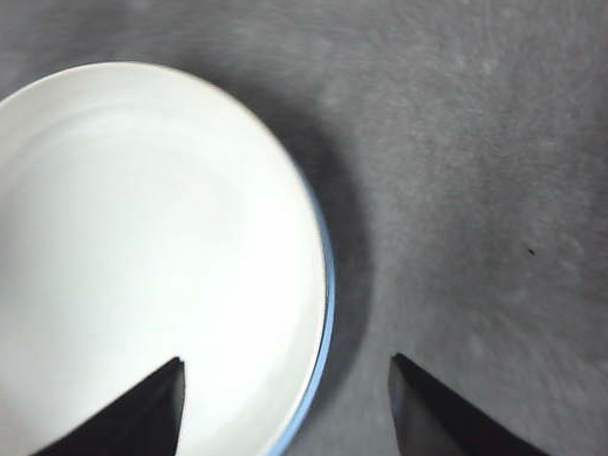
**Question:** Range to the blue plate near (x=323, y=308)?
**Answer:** 0.199m

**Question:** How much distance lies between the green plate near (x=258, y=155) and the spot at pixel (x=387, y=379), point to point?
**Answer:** not in this picture

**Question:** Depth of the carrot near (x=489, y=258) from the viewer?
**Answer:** not in this picture

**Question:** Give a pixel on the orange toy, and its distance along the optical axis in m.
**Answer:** not in the image

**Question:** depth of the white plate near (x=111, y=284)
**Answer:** 0.250m

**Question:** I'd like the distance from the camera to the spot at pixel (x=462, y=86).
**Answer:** 0.236m

